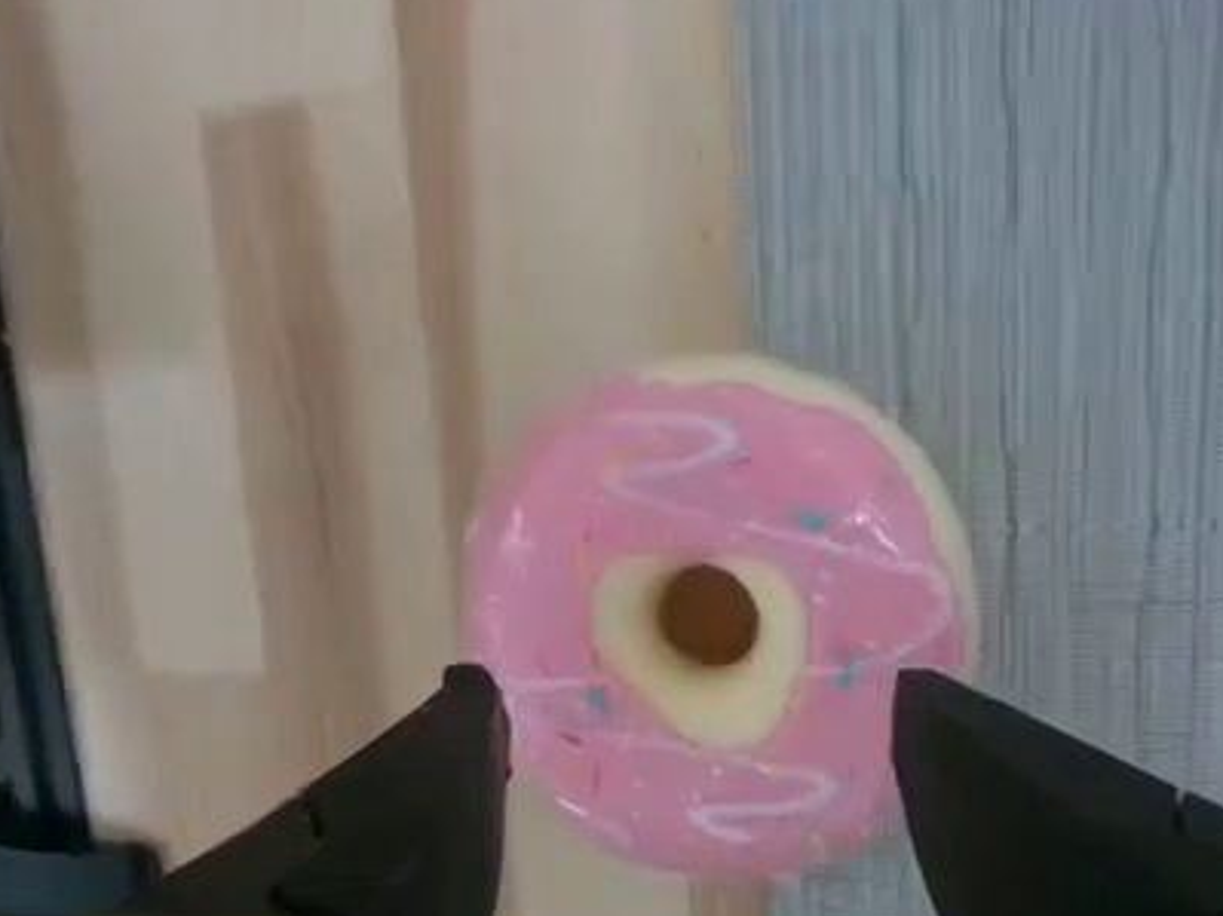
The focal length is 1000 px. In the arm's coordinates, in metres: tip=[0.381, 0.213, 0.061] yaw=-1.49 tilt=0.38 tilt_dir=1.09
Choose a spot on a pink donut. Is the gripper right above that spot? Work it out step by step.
Pink donut: at (721, 470)
Spot straight below the gripper: (764, 623)
Offset right in the picture ≈ -0.006 m
Offset up in the picture ≈ 0.022 m
Picture right, in the arm's axes = (cos(yaw), sin(yaw)) = (cos(-1.49), sin(-1.49)) = (0.081, -0.997)
Picture up, in the arm's axes = (-sin(yaw), cos(yaw)) = (0.997, 0.081)
Move = offset right × picture right + offset up × picture up = -0.006 × (0.081, -0.997) + 0.022 × (0.997, 0.081) = (0.021, 0.008) m
New position = tip + move = (0.381, 0.213) + (0.021, 0.008) = (0.402, 0.221) m
Distance to move = √(0.021² + 0.008²) = 0.022 m
Lined up (within 0.02 m)? 0.022 ≥ 0.02, so no
